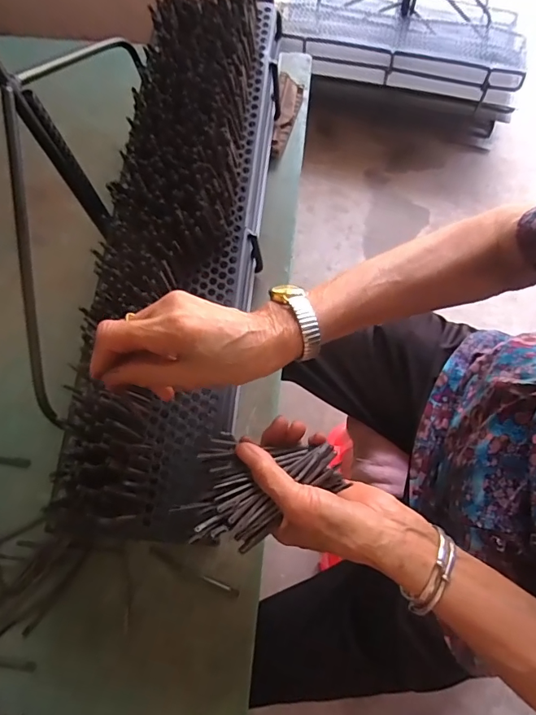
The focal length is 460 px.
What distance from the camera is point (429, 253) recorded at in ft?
1.260

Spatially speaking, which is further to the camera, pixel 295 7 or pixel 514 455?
pixel 295 7

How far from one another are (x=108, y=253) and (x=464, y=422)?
38.6 cm

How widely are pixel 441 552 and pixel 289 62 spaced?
0.652 meters

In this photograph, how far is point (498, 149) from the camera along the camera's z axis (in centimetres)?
135.2

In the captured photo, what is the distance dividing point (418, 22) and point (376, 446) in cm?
126.1

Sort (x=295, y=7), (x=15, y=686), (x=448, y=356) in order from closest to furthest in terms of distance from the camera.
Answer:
(x=15, y=686)
(x=448, y=356)
(x=295, y=7)

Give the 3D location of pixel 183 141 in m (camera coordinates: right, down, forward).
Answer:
(-0.081, -0.208, 0.474)

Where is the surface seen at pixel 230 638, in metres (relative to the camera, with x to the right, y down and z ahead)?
(-0.035, 0.266, 0.421)

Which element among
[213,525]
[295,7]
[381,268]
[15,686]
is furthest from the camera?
[295,7]

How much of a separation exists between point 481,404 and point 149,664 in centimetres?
40.5

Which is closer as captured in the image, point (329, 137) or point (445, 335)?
point (445, 335)

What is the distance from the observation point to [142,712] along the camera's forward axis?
41.3 cm

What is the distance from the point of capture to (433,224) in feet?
4.285

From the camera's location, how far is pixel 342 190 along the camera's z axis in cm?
137.8

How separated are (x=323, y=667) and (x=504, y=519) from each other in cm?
26.4

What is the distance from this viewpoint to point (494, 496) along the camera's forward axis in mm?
385

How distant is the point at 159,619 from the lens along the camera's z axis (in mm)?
436

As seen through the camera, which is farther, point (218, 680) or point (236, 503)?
point (218, 680)

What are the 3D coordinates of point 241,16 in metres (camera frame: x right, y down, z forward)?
(-0.027, -0.367, 0.534)

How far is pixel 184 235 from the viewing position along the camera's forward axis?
0.439 metres

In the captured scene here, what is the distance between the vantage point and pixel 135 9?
56.62 inches

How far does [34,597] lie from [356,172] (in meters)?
1.338
